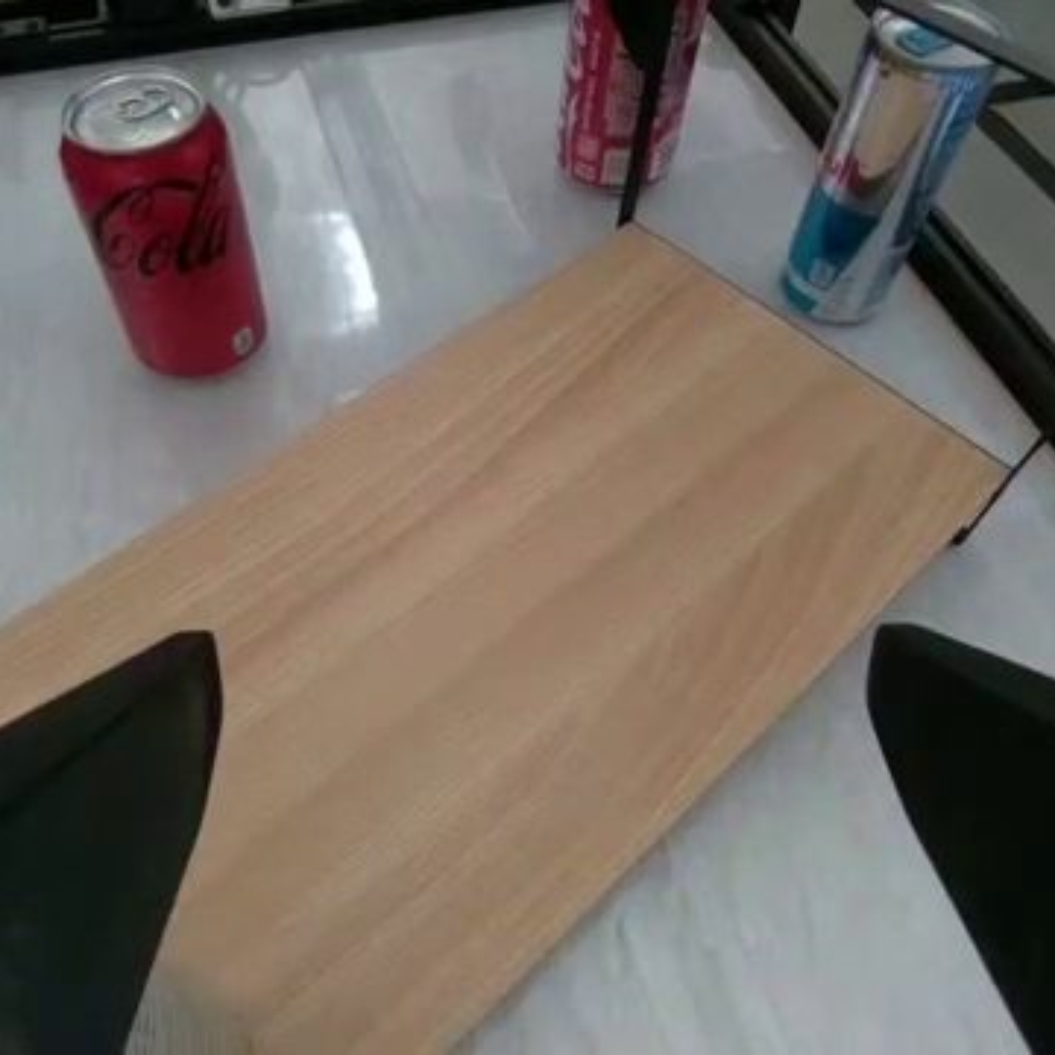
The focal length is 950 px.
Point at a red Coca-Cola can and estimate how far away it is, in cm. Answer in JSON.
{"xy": [145, 150], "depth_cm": 34.9}
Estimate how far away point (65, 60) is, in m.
0.616
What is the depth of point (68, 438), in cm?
43.3
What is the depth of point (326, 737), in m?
0.304
